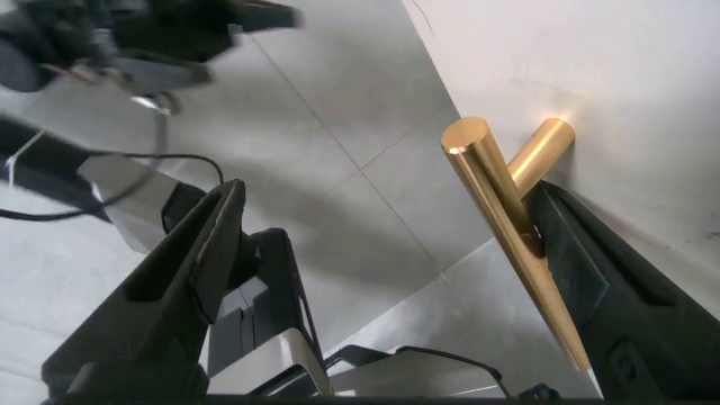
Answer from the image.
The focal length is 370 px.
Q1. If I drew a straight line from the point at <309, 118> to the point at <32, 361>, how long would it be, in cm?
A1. 63 centimetres

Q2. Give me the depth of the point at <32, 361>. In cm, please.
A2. 63 centimetres

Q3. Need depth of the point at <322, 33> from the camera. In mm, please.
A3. 532 millimetres

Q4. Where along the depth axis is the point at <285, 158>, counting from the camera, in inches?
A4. 26 inches

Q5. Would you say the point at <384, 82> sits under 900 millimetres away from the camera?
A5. yes

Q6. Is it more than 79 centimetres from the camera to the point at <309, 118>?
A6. no

